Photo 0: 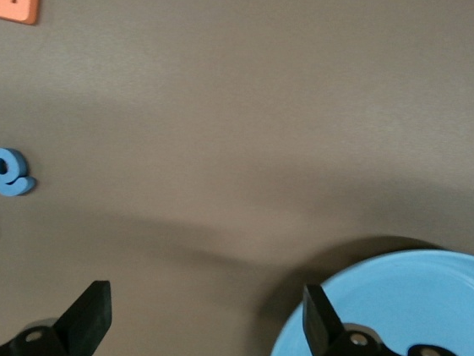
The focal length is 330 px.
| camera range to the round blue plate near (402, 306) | 231 mm |
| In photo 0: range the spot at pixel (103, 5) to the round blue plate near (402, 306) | 284 mm |
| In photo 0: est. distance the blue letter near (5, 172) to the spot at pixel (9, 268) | 71 mm |
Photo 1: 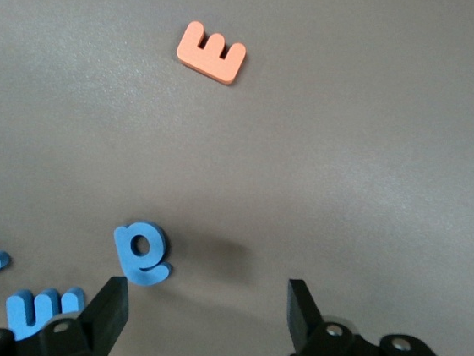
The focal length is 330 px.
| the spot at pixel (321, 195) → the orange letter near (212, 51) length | 95 mm |
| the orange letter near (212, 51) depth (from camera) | 162 mm |
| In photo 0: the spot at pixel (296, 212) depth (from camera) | 224 mm |
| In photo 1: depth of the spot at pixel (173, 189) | 173 mm |
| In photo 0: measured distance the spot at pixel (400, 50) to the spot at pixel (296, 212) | 123 mm |
